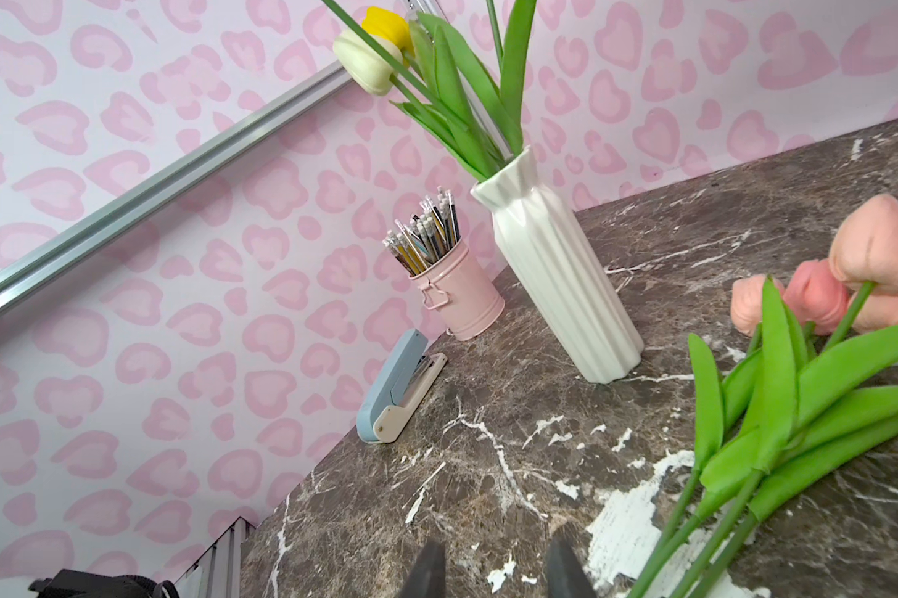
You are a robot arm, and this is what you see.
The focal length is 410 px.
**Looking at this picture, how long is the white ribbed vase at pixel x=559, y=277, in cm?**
18 cm.

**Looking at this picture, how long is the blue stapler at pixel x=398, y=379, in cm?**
15 cm.

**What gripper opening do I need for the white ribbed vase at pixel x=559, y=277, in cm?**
6 cm.

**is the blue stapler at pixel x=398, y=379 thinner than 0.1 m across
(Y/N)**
Y.

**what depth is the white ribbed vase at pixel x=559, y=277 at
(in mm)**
303 mm.

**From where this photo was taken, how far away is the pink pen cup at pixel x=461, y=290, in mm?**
568 mm.

